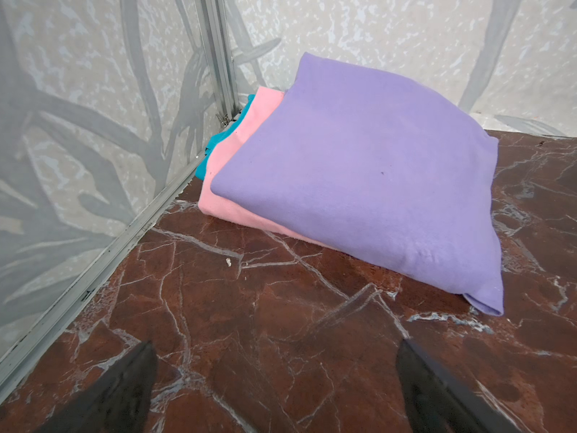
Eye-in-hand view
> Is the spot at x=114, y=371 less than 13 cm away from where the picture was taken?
Yes.
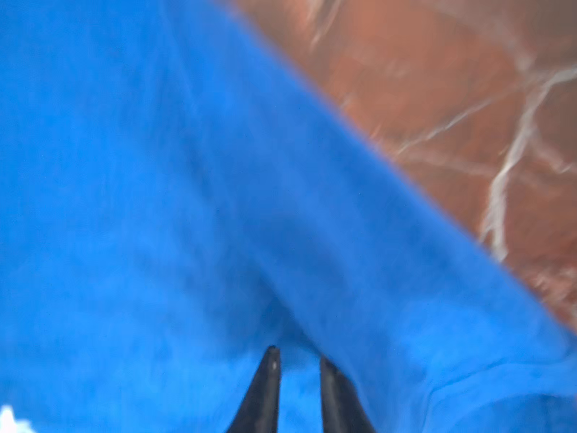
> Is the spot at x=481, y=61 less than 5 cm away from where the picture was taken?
No.
